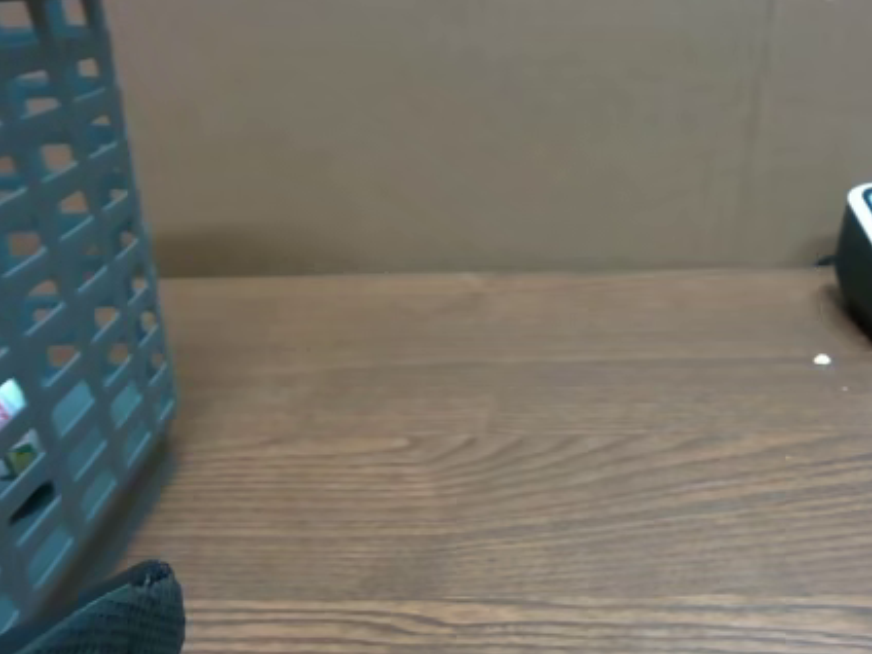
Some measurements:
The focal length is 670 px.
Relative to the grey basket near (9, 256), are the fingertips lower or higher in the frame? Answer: lower
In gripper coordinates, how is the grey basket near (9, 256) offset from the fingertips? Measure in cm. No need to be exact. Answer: 18 centimetres left, 0 centimetres up, 16 centimetres forward
